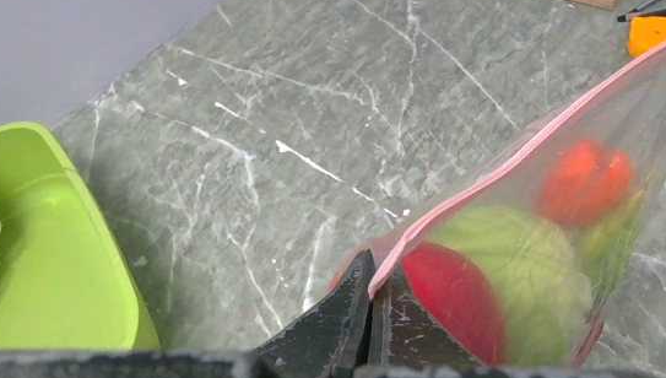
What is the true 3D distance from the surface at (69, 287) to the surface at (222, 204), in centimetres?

16.0 centimetres

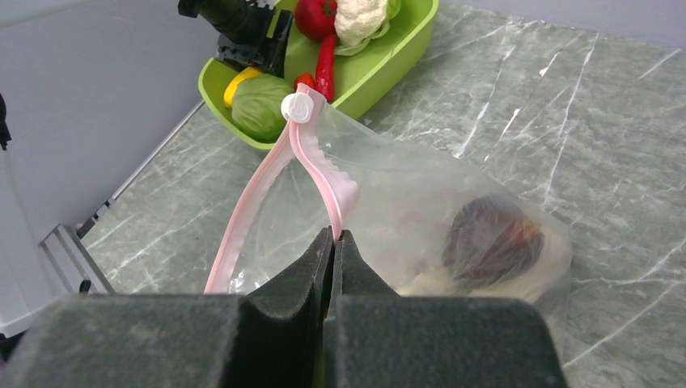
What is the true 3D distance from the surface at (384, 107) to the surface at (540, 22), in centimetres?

26.6 centimetres

